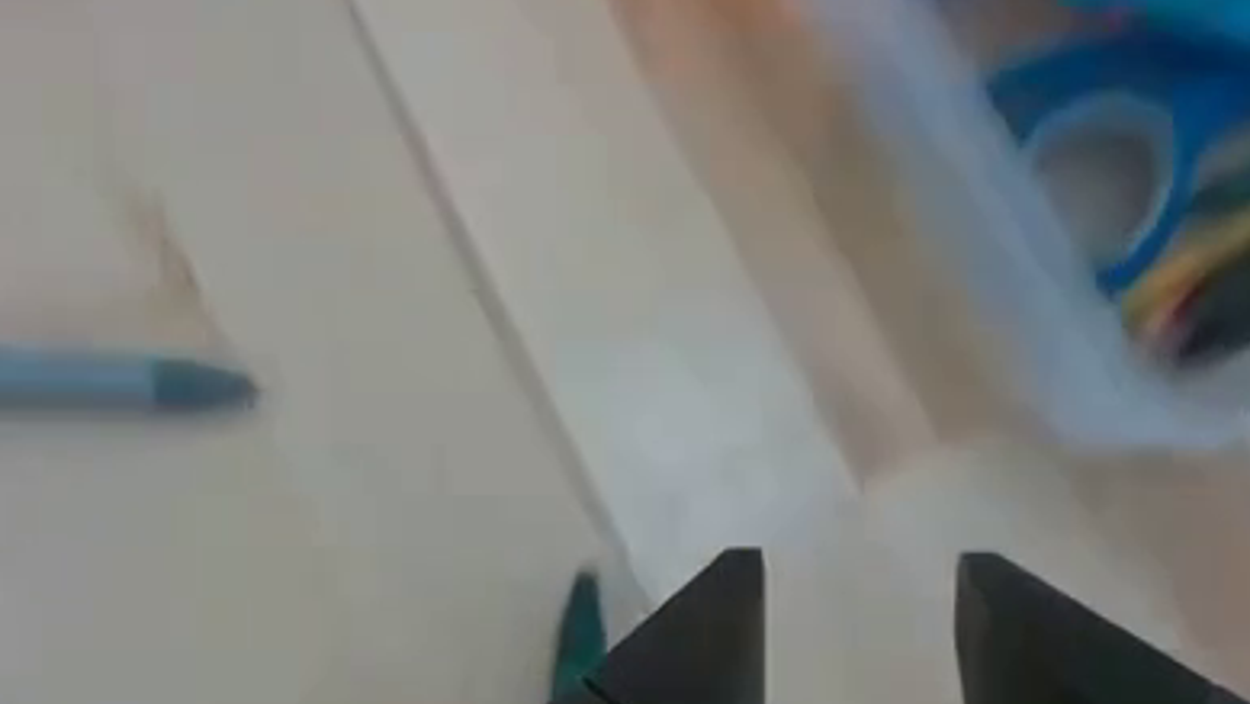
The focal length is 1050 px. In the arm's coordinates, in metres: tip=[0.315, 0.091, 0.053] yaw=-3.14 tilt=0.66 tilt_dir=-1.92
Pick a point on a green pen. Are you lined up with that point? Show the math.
Green pen: at (576, 631)
Spot straight below the gripper: (720, 624)
Error right in the picture ≈ -0.024 m
Error up in the picture ≈ -0.002 m
Picture right, in the arm's axes = (cos(yaw), sin(yaw)) = (cos(-3.14), sin(-3.14)) = (-1.000, -0.002)
Picture up, in the arm's axes = (-sin(yaw), cos(yaw)) = (0.002, -1.000)
Move = error right × picture right + error up × picture up = -0.024 × (-1.000, -0.002) + (-0.002) × (0.002, -1.000) = (0.024, 0.002) m
Goal = tip + move = (0.315, 0.091) + (0.024, 0.002) = (0.339, 0.093) m
Distance to move = √(0.024² + 0.002²) = 0.024 m
Lined up (within 0.02 m)? 0.024 ≥ 0.02, so no
